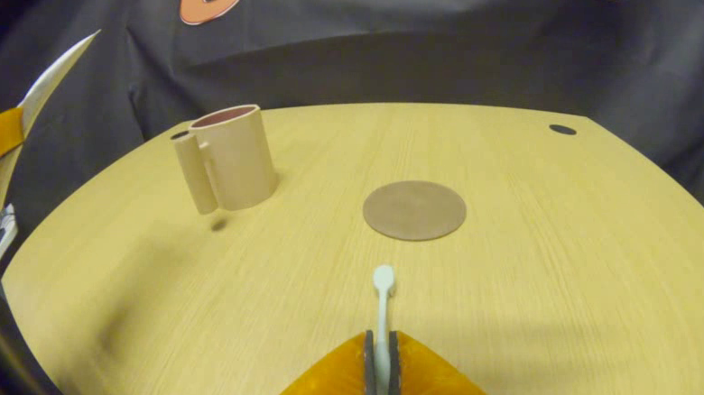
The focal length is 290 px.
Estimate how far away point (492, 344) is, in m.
0.139
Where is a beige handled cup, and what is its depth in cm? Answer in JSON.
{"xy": [230, 157], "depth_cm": 23.3}
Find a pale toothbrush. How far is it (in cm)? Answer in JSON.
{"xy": [383, 301], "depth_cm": 16.3}
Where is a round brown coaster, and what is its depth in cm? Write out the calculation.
Position in the image: (413, 209)
Edge pixels: (363, 211), (466, 211)
Apparent size = 466 − 363 = 103 px
Physical size ≈ 9.1 cm
Depth = focal length × physical size ÷ apparent size = 290 × 9.1 ÷ 103 = 25.6 cm
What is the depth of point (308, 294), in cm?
17.8
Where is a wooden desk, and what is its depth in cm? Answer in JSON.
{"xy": [574, 283], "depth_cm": 16.8}
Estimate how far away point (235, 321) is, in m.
0.156
